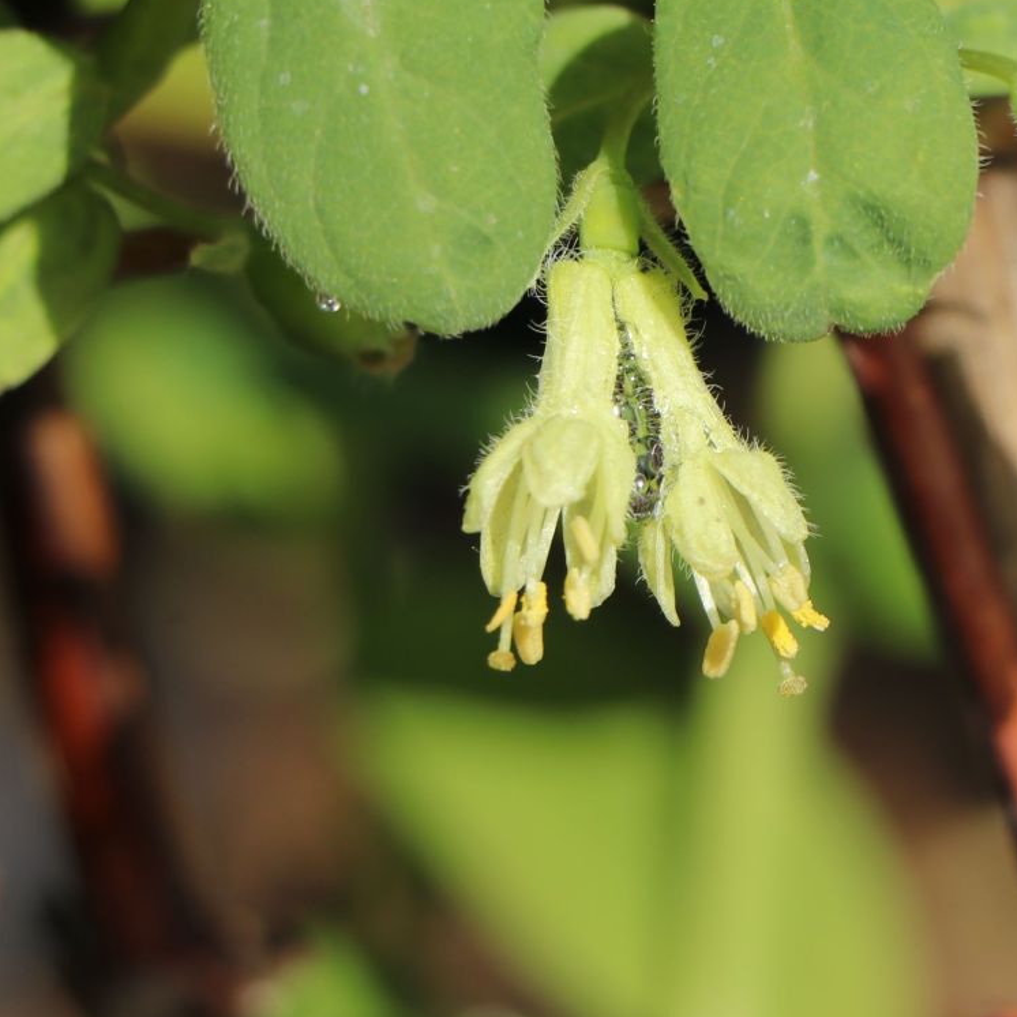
Q: Set the gripper width for the pale yellow tubular flower @ (715, 498): how wide is it? Tell me briefly.
A: 0.6 centimeters
Q: Check the length of the flower cluster @ (604, 484). Tell me briefly.
A: Roughly 1.9 centimeters at its longest.
Q: What's the span of the pale yellow tubular flower @ (715, 498) along its longest direction? Answer in a sentence.
A: It measures roughly 1.8 centimeters.
Q: From where this photo was taken, how far away is the pale yellow tubular flower @ (715, 498)? Tell me briefly.
A: Roughly 12.3 centimeters from the viewpoint.
Q: depth from camera for the flower cluster @ (604, 484)
Answer in a sentence.
A: Its depth is about 12.3 centimeters.
